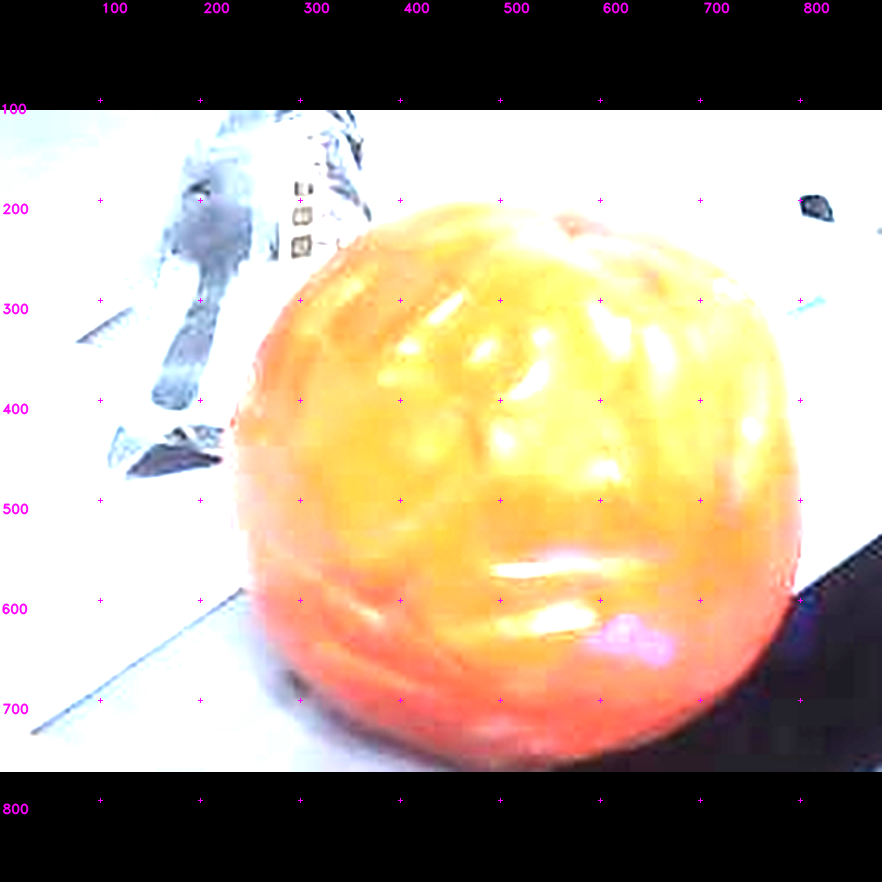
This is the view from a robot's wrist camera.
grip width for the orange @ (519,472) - 7cm
